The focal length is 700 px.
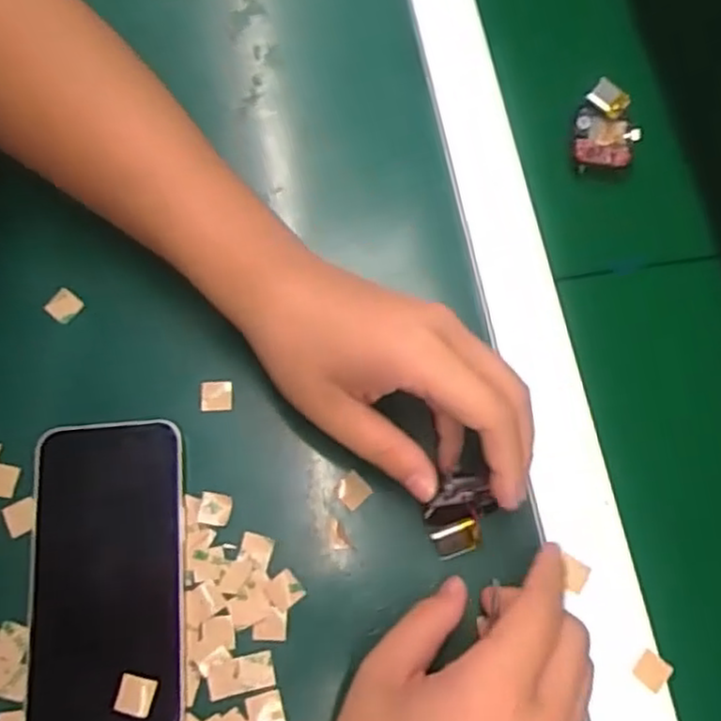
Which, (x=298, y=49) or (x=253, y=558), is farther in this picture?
(x=298, y=49)

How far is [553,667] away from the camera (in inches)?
10.54

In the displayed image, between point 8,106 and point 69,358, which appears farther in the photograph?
point 69,358

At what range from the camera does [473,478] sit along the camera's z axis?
1.009ft

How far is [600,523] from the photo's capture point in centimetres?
34.9

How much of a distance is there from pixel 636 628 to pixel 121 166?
1.078 feet

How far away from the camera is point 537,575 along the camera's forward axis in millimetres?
297

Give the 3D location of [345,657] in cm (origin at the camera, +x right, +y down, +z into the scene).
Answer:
(-0.7, 13.9, 33.0)

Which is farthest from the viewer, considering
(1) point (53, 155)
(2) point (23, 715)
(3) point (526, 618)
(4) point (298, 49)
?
(4) point (298, 49)

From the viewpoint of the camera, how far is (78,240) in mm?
384

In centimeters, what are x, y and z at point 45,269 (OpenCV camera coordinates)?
(-17.2, -4.9, 38.4)

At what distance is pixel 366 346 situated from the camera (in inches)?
11.50

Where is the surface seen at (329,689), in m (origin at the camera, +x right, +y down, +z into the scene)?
(-0.015, 0.152, 0.325)

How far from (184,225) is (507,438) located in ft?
0.576

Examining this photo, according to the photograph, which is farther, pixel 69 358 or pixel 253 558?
pixel 69 358

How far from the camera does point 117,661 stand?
0.321 meters

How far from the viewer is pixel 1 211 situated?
0.375 metres

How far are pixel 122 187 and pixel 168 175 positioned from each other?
2.6 centimetres

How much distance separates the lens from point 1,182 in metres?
0.370

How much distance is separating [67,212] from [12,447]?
0.128m

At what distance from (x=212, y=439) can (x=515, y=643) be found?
179 mm

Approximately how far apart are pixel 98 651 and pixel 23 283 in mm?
197

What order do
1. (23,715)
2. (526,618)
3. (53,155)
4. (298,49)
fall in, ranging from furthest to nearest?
(298,49) → (53,155) → (23,715) → (526,618)
